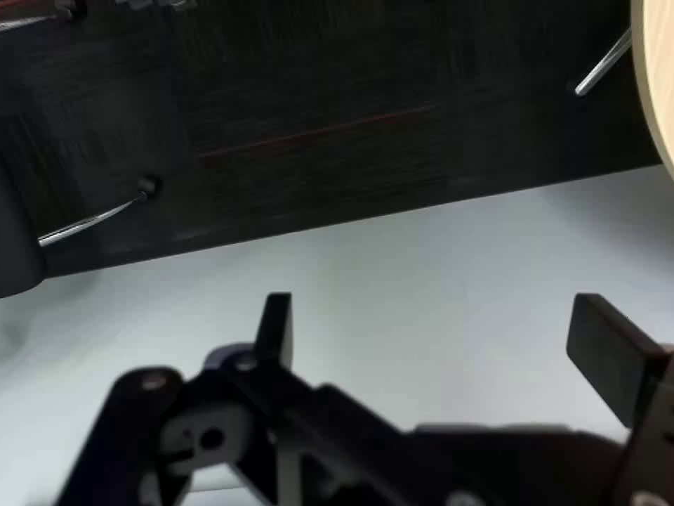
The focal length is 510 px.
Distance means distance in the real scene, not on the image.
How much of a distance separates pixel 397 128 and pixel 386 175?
0.380 ft

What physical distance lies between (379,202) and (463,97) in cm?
31.4

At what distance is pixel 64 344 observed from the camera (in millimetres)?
1038

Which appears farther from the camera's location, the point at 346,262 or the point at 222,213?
the point at 222,213

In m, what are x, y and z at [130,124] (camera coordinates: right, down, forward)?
(-0.509, -0.316, 1.265)

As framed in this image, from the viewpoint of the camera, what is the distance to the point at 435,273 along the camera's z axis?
930 mm

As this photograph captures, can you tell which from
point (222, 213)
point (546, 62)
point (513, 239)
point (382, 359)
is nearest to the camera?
point (382, 359)

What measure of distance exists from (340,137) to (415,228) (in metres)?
0.30

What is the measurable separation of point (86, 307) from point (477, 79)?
3.383ft

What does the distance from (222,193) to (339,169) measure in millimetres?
309

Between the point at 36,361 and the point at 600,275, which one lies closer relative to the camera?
the point at 600,275

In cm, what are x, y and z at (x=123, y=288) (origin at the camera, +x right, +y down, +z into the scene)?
(-51.6, 8.6, 123.8)

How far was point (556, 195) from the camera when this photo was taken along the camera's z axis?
1102 millimetres

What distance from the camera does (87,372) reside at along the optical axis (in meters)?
0.92

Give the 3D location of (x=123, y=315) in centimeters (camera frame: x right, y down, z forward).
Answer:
(-45.8, 13.5, 109.9)

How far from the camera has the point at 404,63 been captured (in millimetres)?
1156

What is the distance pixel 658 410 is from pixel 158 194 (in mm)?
1360

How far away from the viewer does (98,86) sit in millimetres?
1231

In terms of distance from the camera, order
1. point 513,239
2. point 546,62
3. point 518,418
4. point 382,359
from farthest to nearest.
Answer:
1. point 546,62
2. point 513,239
3. point 382,359
4. point 518,418

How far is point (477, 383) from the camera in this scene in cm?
65.6

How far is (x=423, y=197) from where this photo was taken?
1.28 metres

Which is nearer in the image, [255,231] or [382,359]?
[382,359]

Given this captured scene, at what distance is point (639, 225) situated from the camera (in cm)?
91.1
